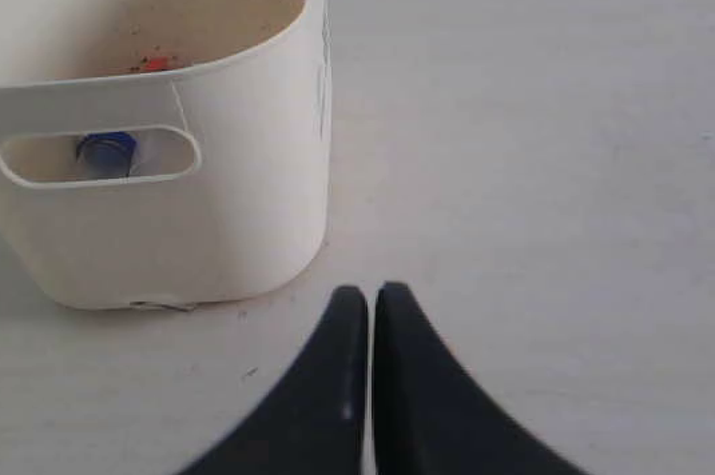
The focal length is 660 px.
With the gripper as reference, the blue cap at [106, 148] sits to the left.
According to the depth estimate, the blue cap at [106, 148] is 422 millimeters from the camera.
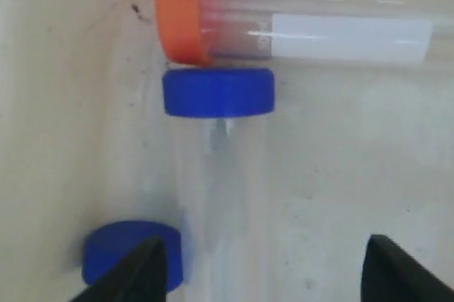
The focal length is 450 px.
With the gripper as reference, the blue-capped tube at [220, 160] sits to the left.
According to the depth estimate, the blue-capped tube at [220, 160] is 162 millimeters from the camera.
